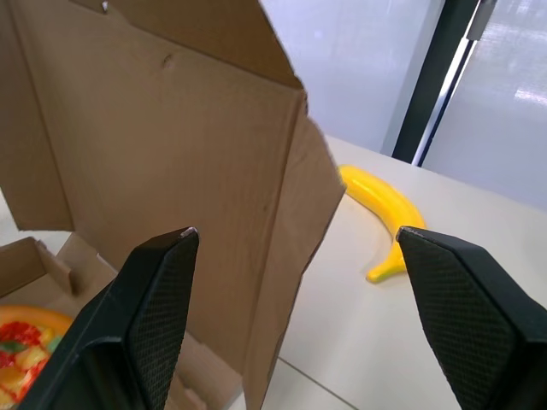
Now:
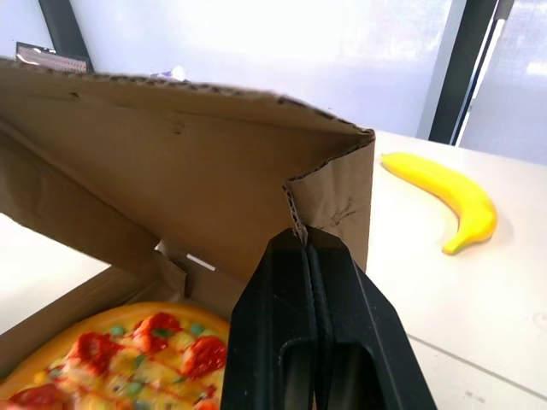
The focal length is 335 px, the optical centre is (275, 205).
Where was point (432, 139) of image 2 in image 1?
[394, 156]
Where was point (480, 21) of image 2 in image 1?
[451, 39]
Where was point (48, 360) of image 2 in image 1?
out of view
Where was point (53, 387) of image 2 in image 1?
out of view
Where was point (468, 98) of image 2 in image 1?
[439, 116]
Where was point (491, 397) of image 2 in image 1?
out of view
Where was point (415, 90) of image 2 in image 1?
[384, 102]
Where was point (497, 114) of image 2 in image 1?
[461, 137]
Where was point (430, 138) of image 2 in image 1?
[393, 155]
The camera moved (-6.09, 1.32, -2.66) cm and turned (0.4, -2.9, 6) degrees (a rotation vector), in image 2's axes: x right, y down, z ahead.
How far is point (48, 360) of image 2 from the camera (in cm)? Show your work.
In image 1: out of view, so can't triangulate
Depth: about 22.0 cm
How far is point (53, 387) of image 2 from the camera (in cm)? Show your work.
In image 1: out of view, so can't triangulate
Depth: about 20.4 cm
